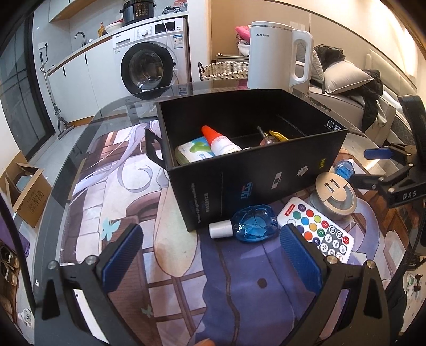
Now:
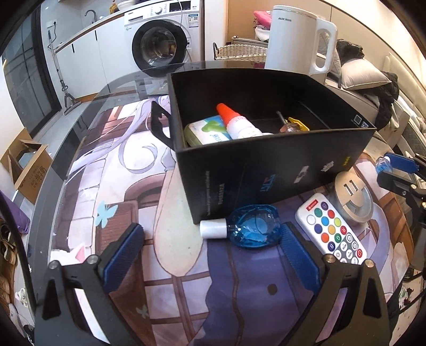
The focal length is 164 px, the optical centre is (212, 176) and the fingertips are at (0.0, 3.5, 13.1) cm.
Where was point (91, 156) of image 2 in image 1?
[93, 178]
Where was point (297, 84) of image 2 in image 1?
[274, 99]
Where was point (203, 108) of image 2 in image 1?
[189, 131]
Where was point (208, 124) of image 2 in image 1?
[195, 145]
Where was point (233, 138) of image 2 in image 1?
[216, 154]
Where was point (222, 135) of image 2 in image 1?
[208, 154]
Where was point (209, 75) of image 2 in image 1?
[194, 101]
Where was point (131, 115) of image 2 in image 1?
[126, 140]
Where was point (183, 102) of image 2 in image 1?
[171, 127]
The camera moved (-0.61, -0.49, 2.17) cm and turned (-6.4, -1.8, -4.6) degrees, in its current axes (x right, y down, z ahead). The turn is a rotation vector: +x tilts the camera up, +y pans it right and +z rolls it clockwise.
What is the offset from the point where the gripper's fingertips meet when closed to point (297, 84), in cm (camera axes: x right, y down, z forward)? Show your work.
Same point in image 1: (274, 99)
Lens distortion: too large to triangulate
Depth by eye: about 16.7 cm
Right of the camera: about 11.1 cm
Down from the camera: about -12.0 cm
Offset = (right, down, depth) - fingertips = (11.1, -12.0, 16.7) - (0.0, 3.5, 13.1) = (11.1, -15.5, 3.6) cm
Between the fingers? no
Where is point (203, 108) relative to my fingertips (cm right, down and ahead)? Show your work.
Same point in image 1: (189, 131)
Lens distortion: small
Corrected for the turn = (189, 131) rotated by (6.4, 1.8, 4.6) degrees = (198, 109)
Disparity in x = 198 - 203 = -5 px, too small to triangulate
Depth by eye: about 16.8 cm
Right of the camera: about -1.0 cm
Down from the camera: about -7.5 cm
Offset = (right, down, depth) - fingertips = (-1.0, -7.5, 16.8) - (0.0, 3.5, 13.1) = (-1.0, -11.0, 3.7) cm
Between the fingers? no
